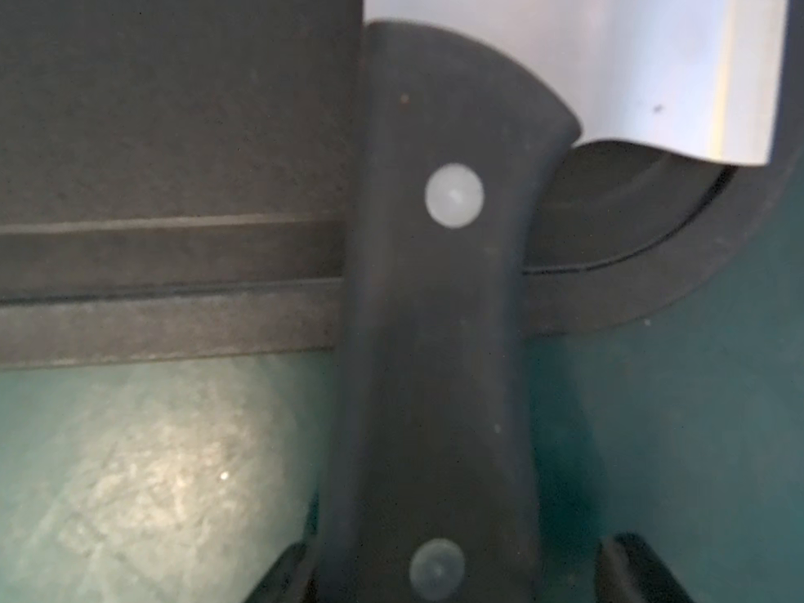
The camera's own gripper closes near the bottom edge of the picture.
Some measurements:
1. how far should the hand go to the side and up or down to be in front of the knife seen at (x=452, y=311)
left 4 millimetres; up 53 millimetres
